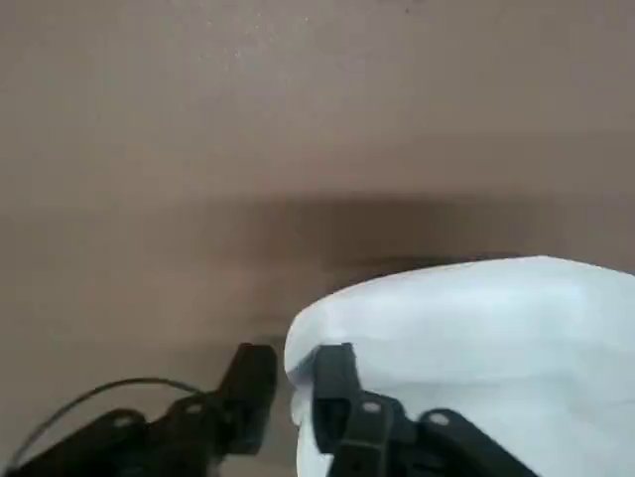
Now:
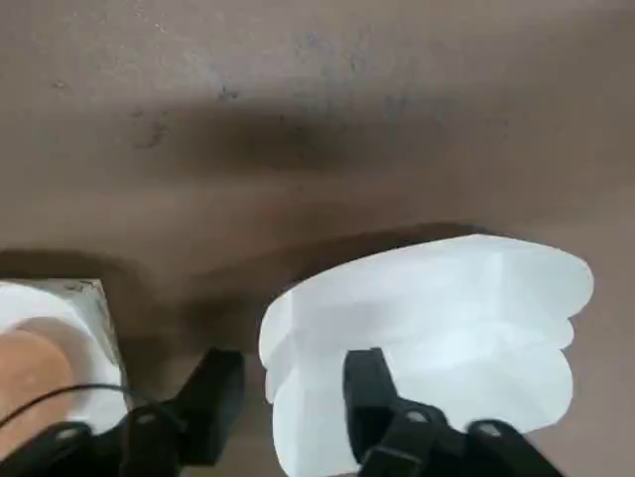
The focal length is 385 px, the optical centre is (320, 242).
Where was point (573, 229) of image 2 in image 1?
out of view
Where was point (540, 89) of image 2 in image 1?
out of view
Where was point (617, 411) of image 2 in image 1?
[505, 77]
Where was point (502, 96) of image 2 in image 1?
out of view
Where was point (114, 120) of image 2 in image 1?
out of view
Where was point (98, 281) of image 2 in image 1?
out of view
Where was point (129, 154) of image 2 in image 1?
out of view
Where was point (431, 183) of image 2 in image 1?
out of view
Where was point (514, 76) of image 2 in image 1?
out of view
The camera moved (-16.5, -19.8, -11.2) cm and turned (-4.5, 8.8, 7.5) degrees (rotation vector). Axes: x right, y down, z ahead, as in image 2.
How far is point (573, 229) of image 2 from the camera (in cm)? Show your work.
Match in image 1: out of view, so can't triangulate
Estimated depth ≈ 20.5 cm
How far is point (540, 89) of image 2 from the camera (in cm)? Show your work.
Match in image 1: out of view, so can't triangulate
Estimated depth ≈ 17.6 cm
